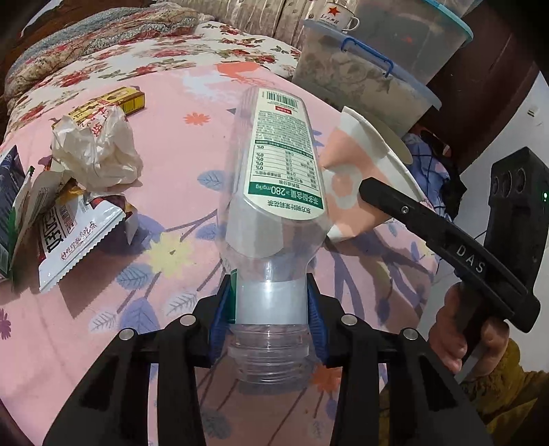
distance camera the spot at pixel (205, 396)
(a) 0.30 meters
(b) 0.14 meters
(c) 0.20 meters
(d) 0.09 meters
(d)
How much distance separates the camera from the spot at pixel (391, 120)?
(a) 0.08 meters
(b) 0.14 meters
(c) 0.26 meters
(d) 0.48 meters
(d)
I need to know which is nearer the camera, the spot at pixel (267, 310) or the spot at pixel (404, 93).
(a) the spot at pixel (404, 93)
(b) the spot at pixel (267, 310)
(b)
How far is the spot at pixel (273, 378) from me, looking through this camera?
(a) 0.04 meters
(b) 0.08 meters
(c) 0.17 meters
(b)
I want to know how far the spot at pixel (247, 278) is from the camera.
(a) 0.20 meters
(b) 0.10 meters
(b)
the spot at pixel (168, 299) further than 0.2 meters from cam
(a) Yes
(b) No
(b)
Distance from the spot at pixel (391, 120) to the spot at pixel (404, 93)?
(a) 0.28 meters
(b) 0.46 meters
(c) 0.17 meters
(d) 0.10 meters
(d)
